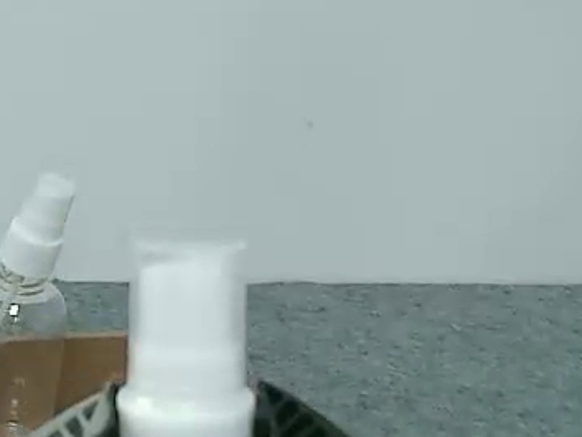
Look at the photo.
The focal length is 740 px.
depth offset the surface at x=393, y=314 relative to the surface at x=55, y=114 (centimeters) = 11
depth to the surface at x=86, y=155 (centimeters) = 51
viewer distance to the surface at x=132, y=195 (centimeters) = 54
camera depth of the surface at x=320, y=137 (centimeters) = 59
the surface at x=574, y=256 depth (centimeters) = 76
the surface at x=572, y=127 depth (centimeters) = 68
